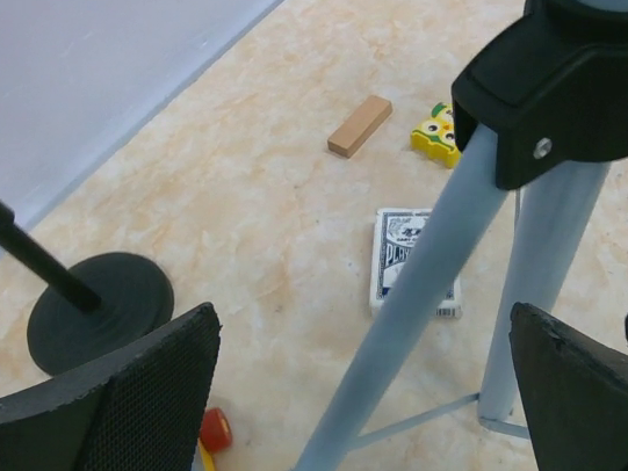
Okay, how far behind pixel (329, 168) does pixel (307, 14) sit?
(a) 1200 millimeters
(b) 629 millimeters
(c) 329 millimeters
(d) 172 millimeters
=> d
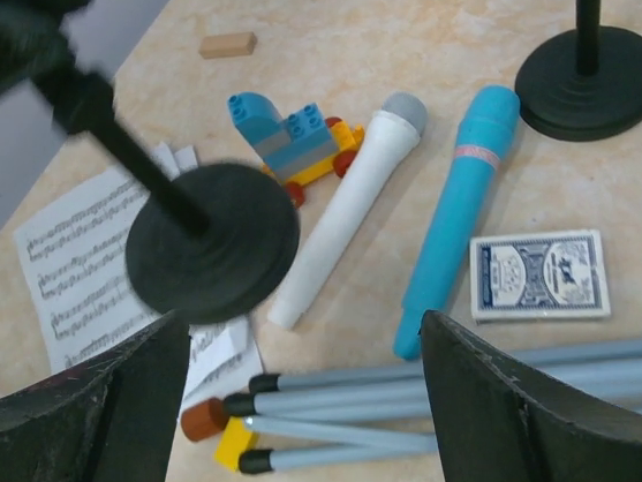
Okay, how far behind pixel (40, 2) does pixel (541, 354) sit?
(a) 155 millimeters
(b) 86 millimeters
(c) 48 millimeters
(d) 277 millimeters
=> a
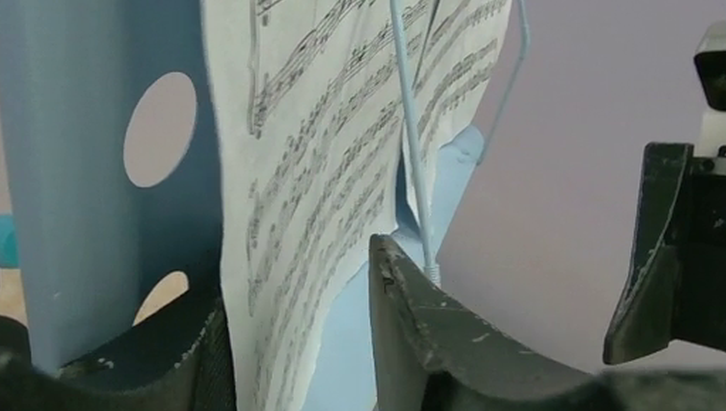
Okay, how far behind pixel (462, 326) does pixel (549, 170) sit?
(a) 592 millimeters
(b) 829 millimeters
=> b
